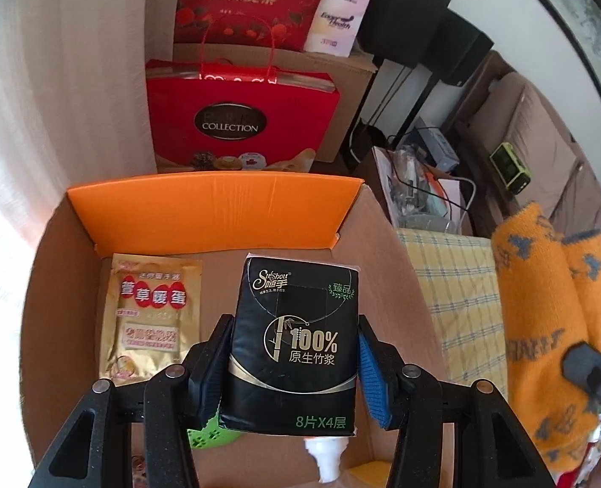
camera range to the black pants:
not in this picture
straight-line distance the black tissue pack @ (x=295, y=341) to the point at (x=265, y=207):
13 cm
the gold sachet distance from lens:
19 cm
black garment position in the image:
black garment not visible
